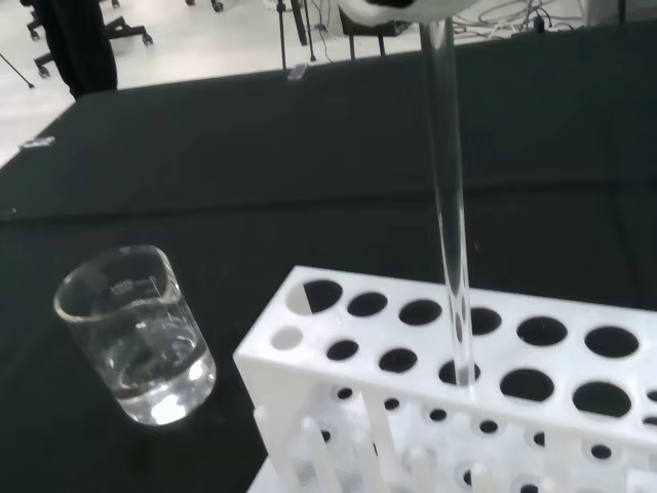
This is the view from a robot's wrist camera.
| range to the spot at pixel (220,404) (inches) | 16 |
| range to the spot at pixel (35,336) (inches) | 20 |
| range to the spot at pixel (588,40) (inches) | 29 |
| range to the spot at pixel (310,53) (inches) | 118 |
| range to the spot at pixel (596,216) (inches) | 19 |
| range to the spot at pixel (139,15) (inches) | 166 |
